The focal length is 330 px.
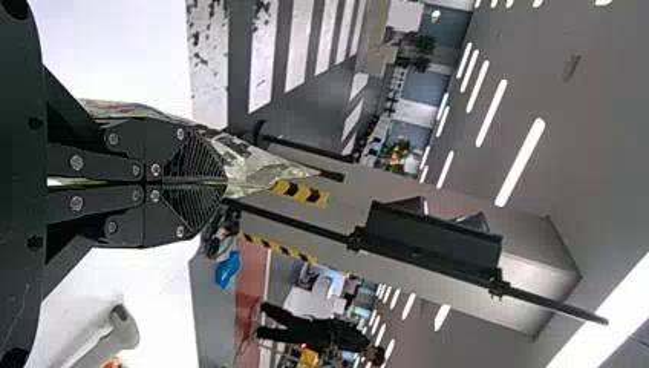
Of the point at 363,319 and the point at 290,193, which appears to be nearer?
the point at 290,193

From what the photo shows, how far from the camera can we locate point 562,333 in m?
2.358

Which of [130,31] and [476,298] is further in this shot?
[476,298]

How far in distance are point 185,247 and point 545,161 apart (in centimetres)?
357.8

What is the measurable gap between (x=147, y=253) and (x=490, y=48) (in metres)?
8.856

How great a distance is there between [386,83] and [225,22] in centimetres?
1281.9

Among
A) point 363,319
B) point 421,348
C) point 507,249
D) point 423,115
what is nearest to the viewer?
point 507,249

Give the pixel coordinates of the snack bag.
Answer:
(256, 164)

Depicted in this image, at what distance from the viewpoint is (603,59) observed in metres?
2.845

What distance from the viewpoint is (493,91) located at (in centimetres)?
636.4

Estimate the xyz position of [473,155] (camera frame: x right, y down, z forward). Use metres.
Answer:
(2.861, -0.515, 6.356)

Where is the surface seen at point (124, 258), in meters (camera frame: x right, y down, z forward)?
(-0.415, 0.158, 0.684)

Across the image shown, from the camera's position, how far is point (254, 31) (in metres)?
2.406

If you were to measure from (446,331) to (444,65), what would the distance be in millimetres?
11761

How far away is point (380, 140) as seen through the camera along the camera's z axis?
1127.7cm

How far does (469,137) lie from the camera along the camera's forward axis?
23.659ft

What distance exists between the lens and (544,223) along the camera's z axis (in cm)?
285.8

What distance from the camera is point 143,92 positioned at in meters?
0.606
